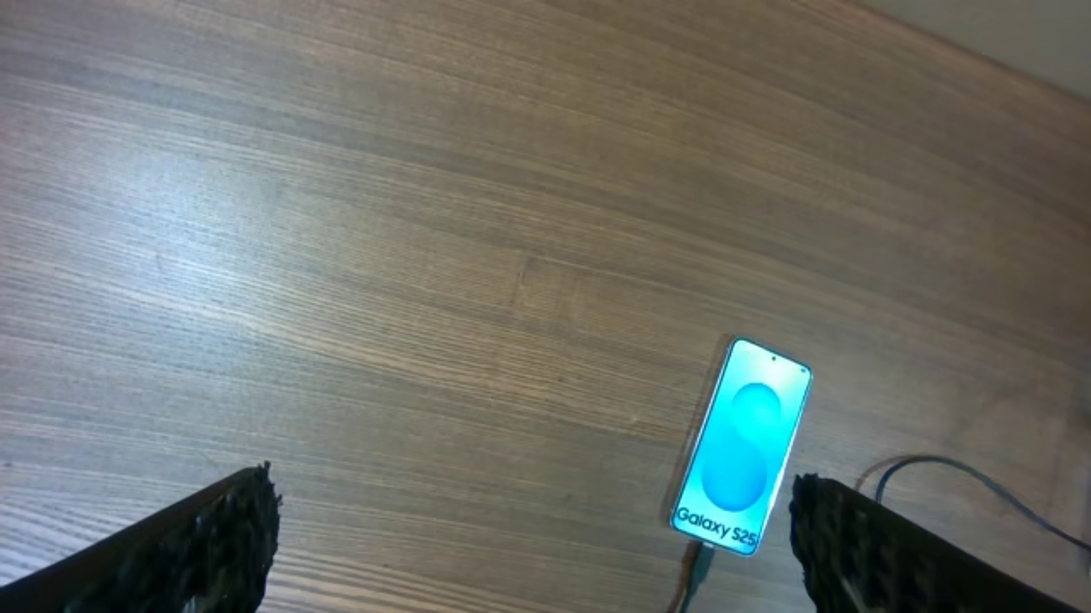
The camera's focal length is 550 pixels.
Question: From where this photo was taken, how far away is the phone? Roughly is fine. Tell me briefly.
Answer: Looks like 40cm.

Question: How long is the phone at its longest point? Roughly is fine. Answer in a sentence.
Answer: I'd put the phone at 14cm.

